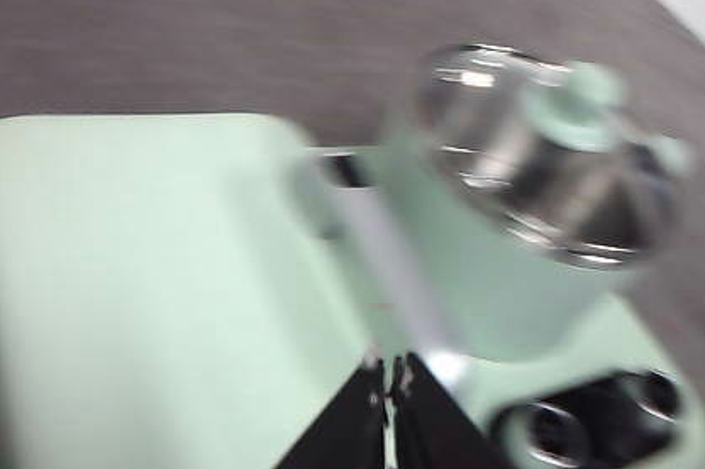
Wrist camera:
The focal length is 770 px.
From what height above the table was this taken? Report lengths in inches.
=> 13.4 inches
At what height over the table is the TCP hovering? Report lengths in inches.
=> 9.7 inches
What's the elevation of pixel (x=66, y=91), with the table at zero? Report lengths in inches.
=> 0.0 inches
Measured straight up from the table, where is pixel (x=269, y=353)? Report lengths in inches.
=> 3.5 inches
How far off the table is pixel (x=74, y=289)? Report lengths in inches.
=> 3.5 inches
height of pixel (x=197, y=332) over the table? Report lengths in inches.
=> 3.5 inches
